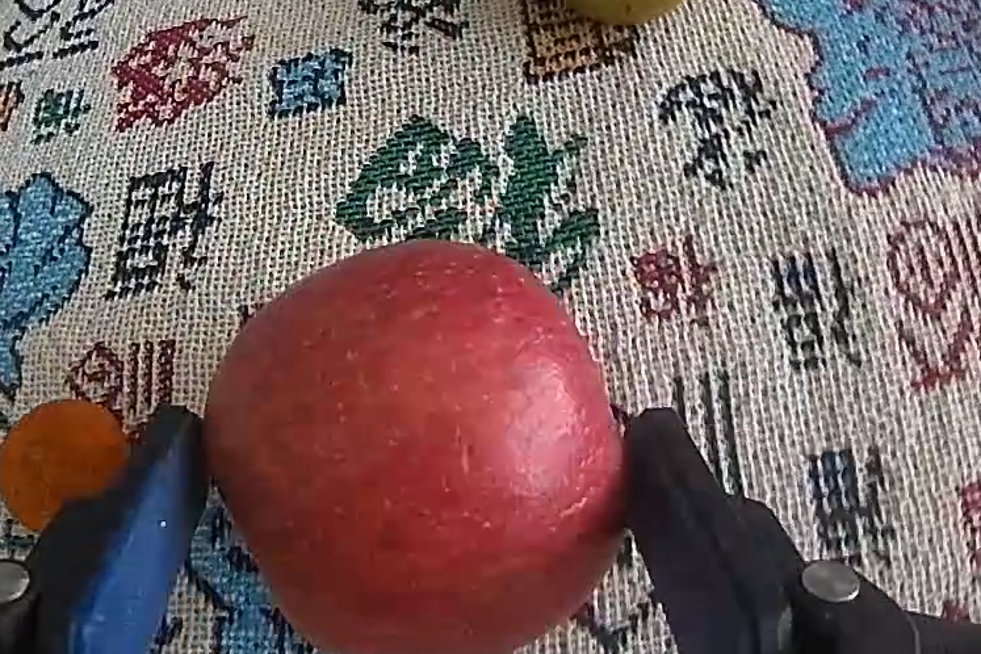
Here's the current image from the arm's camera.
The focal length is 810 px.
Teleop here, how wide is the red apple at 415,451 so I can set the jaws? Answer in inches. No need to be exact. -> 2 inches
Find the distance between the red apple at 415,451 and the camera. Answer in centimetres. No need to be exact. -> 9 centimetres
